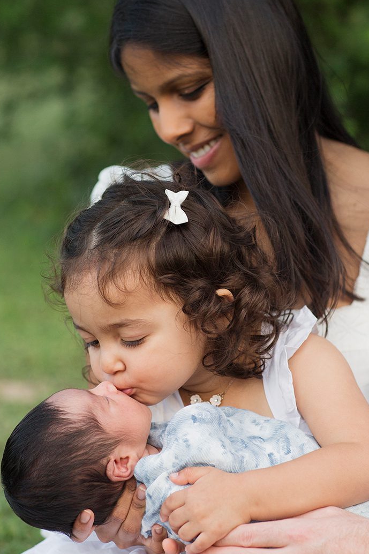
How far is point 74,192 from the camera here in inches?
394

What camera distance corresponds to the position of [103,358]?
2.34 m

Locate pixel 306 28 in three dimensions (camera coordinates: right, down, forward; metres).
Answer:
(0.42, -0.86, 3.17)

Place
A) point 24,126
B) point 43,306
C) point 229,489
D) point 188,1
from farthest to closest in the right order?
point 24,126 > point 43,306 > point 188,1 > point 229,489

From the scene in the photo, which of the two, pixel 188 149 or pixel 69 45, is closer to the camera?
pixel 188 149

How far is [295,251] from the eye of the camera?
272 centimetres

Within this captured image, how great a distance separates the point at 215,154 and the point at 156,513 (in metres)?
1.30

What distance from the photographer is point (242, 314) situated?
2.47 meters

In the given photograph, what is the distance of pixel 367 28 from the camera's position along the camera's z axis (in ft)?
23.5

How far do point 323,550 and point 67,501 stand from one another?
2.03 feet

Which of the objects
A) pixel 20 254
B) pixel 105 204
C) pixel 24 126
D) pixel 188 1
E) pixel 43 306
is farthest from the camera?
pixel 24 126

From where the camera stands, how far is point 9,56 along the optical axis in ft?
30.6

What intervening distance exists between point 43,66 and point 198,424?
7.54 m

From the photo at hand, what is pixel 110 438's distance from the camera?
2.25 metres

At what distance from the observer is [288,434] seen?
7.57 ft

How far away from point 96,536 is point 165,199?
93cm

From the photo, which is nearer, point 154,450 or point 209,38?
point 154,450

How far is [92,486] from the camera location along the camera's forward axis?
2.21 metres

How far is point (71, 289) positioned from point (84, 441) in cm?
41

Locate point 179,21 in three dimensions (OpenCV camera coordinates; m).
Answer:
(-0.02, -0.83, 2.96)

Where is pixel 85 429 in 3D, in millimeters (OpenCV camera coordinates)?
(-238, 367, 2213)

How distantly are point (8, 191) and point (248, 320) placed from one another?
10882mm

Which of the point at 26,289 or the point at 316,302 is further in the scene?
the point at 26,289
